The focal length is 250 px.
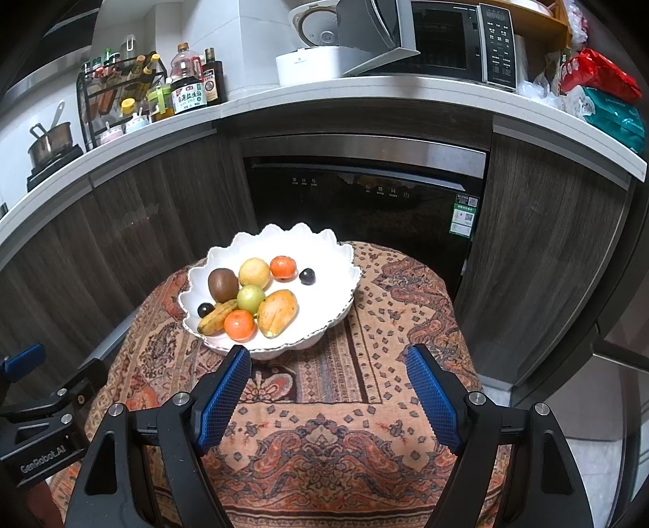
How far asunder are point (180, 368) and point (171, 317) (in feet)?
0.418

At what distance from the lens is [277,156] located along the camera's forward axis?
56.0 centimetres

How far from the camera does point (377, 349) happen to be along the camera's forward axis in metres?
0.328

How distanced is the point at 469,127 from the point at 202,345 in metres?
0.565

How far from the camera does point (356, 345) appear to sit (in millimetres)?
339

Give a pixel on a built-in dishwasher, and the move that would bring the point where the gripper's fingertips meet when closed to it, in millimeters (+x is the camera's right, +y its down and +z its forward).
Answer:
[365,195], offset (79, -216, 381)

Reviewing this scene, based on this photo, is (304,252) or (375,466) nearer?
(375,466)

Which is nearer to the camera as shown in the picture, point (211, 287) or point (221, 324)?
point (221, 324)

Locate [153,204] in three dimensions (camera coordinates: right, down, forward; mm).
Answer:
(-412, -177, 465)

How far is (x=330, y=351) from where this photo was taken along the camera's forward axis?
13.18 inches

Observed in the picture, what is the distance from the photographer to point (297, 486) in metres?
0.195

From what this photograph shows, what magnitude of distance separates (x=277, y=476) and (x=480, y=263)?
0.515 metres

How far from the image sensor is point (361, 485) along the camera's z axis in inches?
7.59

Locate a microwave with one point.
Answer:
(446, 41)

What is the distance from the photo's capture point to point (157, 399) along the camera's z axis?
0.886ft

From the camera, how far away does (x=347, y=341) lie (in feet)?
1.132

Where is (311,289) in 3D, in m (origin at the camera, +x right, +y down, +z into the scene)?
(-0.028, 0.017, 0.421)

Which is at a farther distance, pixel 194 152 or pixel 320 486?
pixel 194 152

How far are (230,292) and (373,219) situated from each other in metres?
0.338
